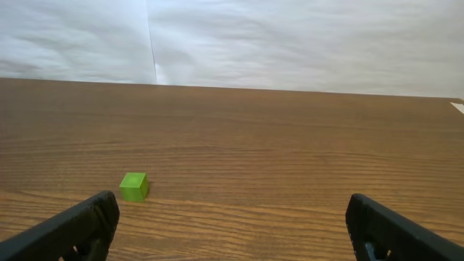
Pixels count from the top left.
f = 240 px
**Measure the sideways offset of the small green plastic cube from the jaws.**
12.6 cm to the left

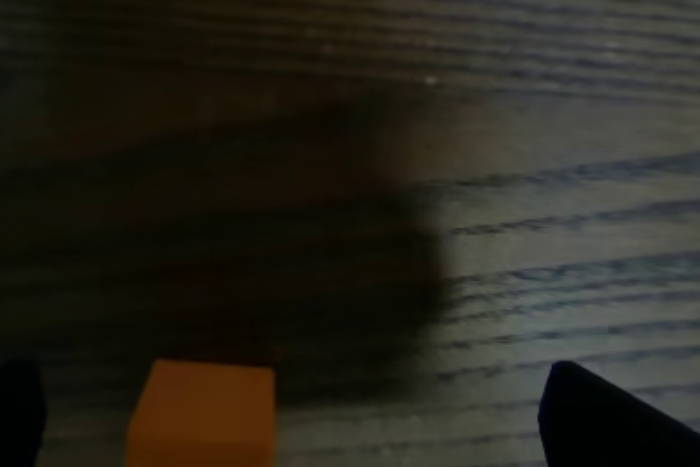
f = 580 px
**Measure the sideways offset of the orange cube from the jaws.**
1.5 cm to the left

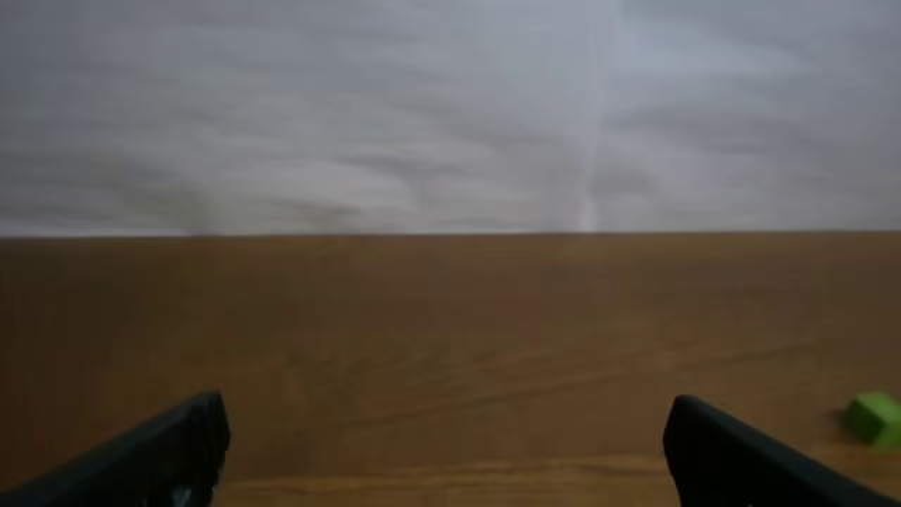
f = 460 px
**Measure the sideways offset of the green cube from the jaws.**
30.7 cm to the right

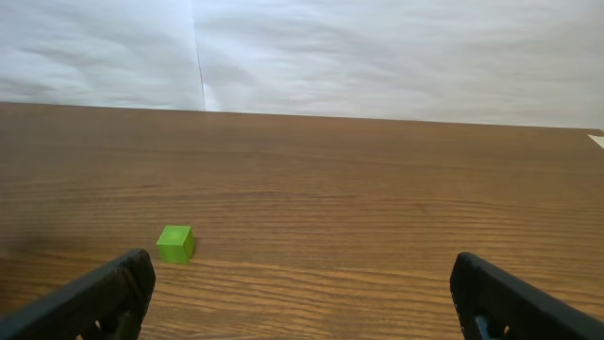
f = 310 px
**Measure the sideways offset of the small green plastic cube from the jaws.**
12.4 cm to the left

